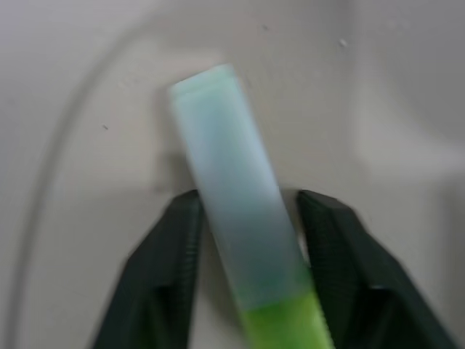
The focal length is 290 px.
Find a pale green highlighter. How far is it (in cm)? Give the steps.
Location: (269, 274)
Edge pixels: (211, 228), (283, 203)
Span in pixels = √((283 − 211)² + (228 − 203)²) = 76 px
True span ≈ 2.5 cm
Depth = focal length × true span ÷ span in pixels = 290 × 2.5 ÷ 76 = 9.5 cm
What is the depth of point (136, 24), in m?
0.10
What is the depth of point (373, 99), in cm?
10.2
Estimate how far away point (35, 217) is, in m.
0.10
